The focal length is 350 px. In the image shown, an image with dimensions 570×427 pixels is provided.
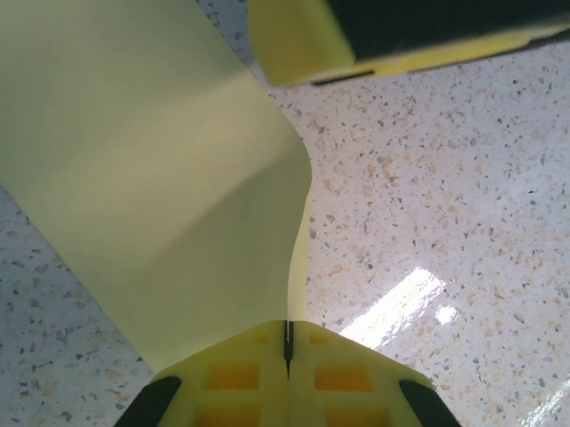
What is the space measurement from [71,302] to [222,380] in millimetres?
82

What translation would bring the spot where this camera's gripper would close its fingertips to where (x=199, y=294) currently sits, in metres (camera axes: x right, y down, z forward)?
(-0.033, -0.004, 0.037)

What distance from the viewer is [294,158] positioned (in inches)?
5.48

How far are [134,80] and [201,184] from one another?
0.047m

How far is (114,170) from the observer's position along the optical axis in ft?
0.417

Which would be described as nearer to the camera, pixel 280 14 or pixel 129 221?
pixel 280 14

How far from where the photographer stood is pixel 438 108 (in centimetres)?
15.2

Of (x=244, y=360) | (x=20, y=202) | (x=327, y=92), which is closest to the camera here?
(x=244, y=360)

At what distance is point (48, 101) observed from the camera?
125 mm

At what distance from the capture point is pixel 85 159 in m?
0.126

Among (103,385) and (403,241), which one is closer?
(103,385)

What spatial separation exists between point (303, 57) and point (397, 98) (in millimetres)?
92

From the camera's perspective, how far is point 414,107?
15.0cm

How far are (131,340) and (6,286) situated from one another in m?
0.046

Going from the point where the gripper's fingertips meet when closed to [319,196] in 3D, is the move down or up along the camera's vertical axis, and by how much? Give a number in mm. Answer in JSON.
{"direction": "up", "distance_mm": 41}

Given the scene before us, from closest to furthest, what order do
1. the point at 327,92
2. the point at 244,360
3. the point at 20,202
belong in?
the point at 244,360 < the point at 20,202 < the point at 327,92

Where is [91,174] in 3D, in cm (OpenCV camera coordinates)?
(-7.1, -1.4, 12.6)

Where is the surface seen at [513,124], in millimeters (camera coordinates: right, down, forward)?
(106, -41, 159)

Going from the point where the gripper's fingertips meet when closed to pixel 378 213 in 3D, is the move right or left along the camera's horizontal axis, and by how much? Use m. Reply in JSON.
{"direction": "right", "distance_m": 0.038}

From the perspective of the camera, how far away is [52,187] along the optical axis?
123mm

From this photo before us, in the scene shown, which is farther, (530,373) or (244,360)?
(530,373)

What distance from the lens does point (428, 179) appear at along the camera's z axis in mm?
149

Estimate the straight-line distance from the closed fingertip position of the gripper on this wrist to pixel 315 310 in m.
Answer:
0.045

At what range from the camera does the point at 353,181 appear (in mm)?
143

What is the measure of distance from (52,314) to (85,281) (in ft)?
0.051

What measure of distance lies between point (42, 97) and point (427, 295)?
168 mm

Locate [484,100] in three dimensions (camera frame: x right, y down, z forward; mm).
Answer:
(91, -51, 157)
